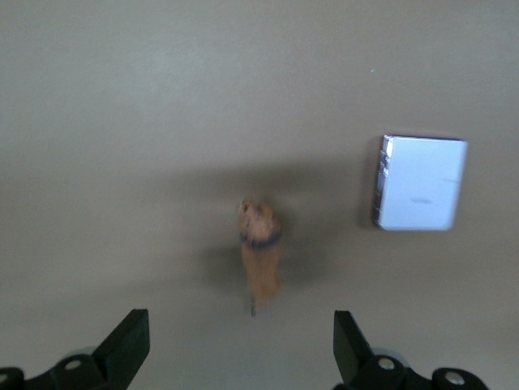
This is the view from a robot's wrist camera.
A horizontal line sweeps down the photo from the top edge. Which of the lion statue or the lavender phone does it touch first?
The lavender phone
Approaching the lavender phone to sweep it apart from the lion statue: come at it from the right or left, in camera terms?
Left
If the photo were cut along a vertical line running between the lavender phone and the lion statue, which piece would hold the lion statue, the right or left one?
Left
